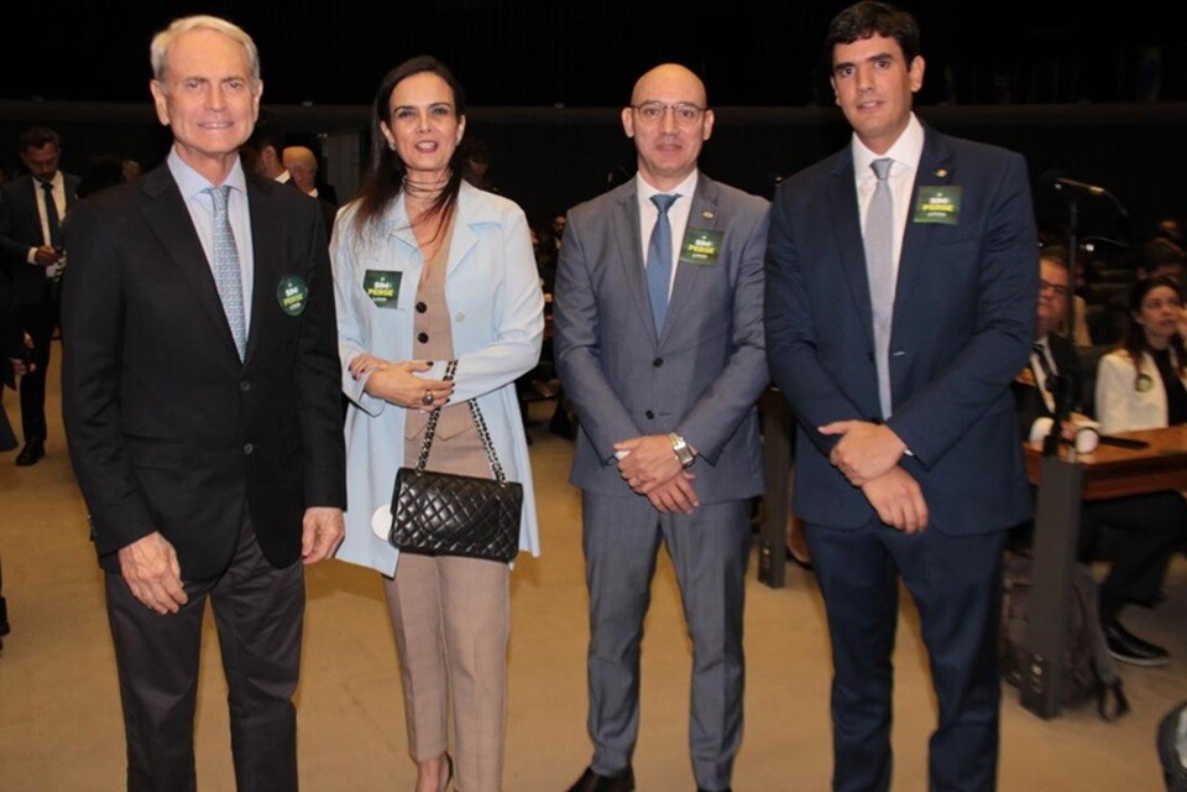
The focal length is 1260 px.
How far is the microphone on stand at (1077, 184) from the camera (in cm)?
376.8
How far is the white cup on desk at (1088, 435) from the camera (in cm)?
375.0
